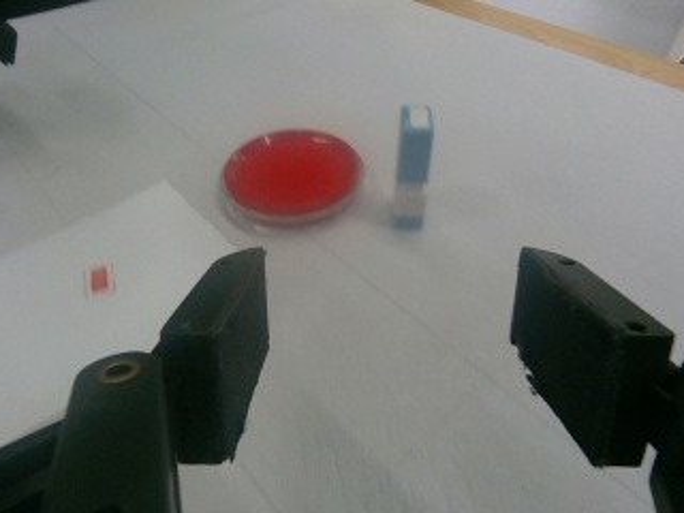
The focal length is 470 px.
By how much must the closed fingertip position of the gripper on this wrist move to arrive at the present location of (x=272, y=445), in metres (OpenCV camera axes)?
(-0.036, 0.060, 0.056)

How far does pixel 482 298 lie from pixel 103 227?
0.200 meters

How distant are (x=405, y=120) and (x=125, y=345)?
15.7 cm

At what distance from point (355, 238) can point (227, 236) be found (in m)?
0.068

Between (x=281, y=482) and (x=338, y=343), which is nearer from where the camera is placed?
(x=281, y=482)

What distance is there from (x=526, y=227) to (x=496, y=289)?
0.159 feet

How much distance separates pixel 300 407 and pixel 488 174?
0.177m

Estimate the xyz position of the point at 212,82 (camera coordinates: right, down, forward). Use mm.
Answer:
(-101, -136, 363)

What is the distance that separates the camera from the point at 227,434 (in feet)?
0.241

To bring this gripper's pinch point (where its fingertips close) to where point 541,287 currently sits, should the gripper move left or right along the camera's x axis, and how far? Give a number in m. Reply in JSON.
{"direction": "right", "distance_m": 0.028}

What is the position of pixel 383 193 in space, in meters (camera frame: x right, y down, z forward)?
(0.024, -0.036, 0.265)

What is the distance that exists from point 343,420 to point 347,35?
0.359 metres

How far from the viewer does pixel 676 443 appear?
0.064 metres

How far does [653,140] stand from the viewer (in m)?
0.294

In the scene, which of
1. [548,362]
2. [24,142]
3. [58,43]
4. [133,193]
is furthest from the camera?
[58,43]

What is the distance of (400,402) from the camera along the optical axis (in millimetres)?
178

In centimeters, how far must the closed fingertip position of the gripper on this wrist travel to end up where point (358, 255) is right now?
12.1

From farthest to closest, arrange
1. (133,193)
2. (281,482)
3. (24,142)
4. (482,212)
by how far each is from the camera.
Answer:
(24,142) > (133,193) > (482,212) > (281,482)

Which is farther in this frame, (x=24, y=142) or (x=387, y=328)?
(x=24, y=142)

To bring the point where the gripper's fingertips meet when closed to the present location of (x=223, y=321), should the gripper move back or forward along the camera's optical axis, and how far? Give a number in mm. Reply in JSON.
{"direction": "back", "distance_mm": 40}

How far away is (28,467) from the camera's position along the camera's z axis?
0.062 metres

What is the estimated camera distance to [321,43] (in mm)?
409

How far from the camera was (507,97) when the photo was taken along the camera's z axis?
336mm

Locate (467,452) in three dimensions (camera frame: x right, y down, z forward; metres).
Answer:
(0.045, 0.070, 0.165)

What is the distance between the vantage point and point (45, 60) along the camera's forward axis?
393mm

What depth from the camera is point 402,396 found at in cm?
18.0

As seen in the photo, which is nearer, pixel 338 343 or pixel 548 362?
pixel 548 362
